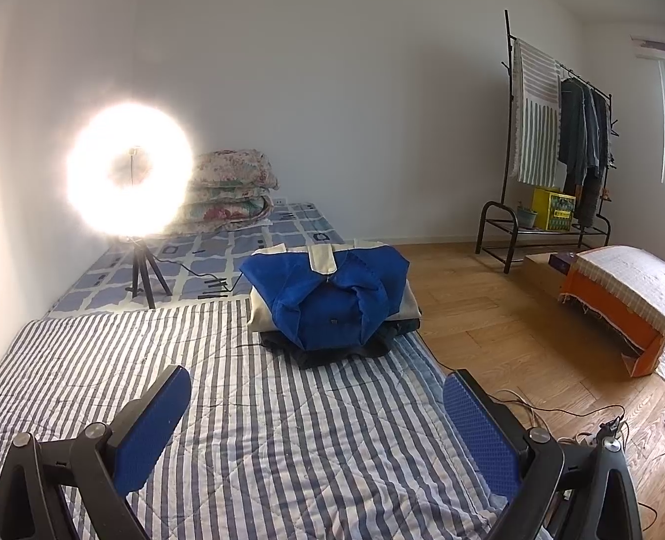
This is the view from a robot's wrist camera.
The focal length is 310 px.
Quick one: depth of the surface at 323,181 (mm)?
Roughly 1737 mm from the viewpoint.
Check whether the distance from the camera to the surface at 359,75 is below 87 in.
yes
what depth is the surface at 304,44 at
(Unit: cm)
137.6 cm.
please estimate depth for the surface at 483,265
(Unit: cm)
177.5 cm.
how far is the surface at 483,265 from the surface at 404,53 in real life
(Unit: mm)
~1414 mm
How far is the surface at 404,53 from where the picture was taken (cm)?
Its depth is about 150.5 cm.
